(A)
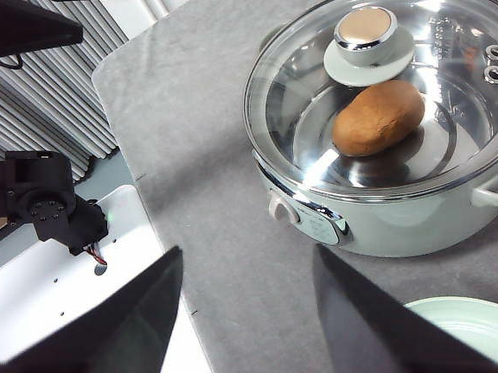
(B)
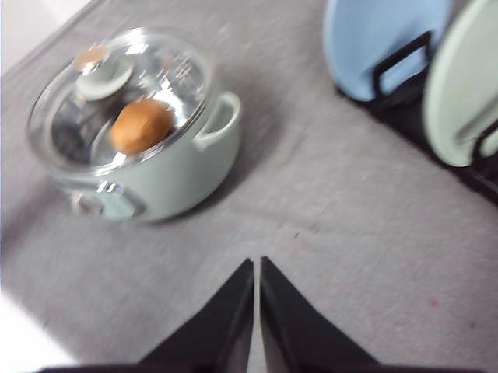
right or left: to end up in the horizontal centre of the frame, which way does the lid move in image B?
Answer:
Right.
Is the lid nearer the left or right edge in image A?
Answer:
Right.
